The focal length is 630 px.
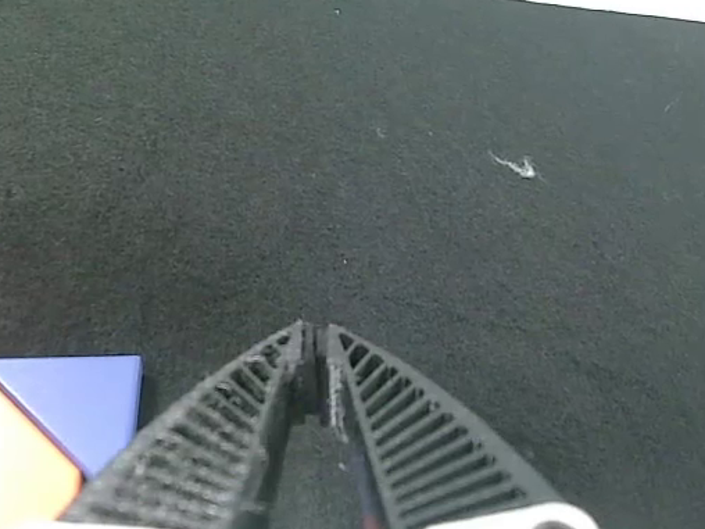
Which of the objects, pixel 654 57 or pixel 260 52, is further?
pixel 654 57

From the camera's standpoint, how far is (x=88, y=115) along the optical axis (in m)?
0.262

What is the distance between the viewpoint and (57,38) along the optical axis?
28.9cm

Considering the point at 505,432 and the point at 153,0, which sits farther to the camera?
the point at 153,0

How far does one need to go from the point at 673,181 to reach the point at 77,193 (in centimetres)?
26.5

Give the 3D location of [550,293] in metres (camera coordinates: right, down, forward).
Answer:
(0.077, 0.011, 0.245)

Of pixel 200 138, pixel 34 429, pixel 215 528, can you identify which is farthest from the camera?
pixel 200 138

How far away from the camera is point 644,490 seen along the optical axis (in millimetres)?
203

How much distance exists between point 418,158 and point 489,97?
0.067m

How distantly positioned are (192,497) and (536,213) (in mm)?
217

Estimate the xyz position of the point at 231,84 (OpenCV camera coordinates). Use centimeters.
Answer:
(-5.6, -8.3, 28.9)

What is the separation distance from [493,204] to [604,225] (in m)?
0.050

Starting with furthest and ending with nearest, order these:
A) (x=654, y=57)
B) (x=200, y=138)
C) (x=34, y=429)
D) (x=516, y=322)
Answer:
(x=654, y=57)
(x=200, y=138)
(x=516, y=322)
(x=34, y=429)

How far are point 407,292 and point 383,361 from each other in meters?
0.119

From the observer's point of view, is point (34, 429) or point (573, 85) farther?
point (573, 85)

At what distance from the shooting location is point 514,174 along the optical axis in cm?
28.4

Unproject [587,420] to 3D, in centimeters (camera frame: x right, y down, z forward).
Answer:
(7.9, 5.2, 21.5)

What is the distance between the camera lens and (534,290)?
0.803 feet

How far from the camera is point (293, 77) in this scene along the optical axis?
0.301 meters

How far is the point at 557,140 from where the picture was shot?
0.305 metres

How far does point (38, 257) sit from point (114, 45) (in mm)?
124

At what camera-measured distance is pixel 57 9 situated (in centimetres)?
30.2

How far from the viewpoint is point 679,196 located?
293 millimetres
